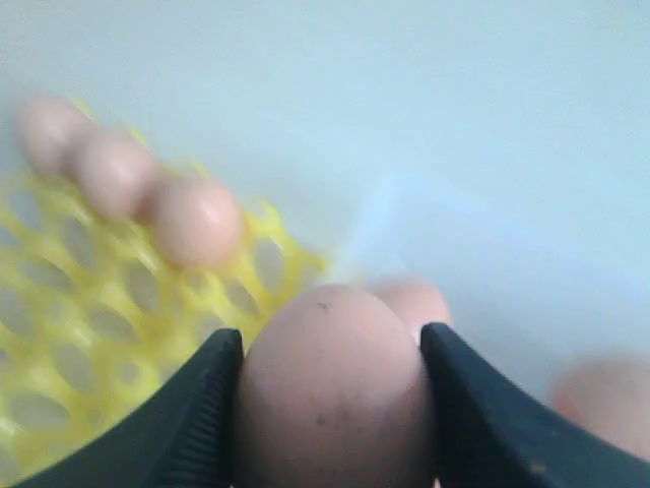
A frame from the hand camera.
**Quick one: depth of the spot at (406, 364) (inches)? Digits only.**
3.9

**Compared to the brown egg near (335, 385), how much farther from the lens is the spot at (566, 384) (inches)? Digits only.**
4.4

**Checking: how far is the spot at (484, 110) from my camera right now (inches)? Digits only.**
13.0

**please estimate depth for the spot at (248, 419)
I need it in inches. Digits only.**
3.8

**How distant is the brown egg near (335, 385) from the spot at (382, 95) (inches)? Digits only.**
10.9

